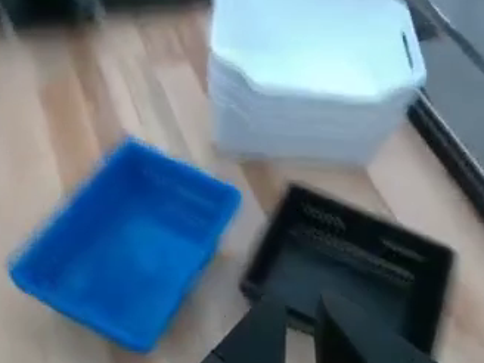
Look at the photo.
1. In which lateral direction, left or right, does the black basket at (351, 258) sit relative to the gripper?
right
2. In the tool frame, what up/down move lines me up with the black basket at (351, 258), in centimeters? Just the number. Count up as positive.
-13
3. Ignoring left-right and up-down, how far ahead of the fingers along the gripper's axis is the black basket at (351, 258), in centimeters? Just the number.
33
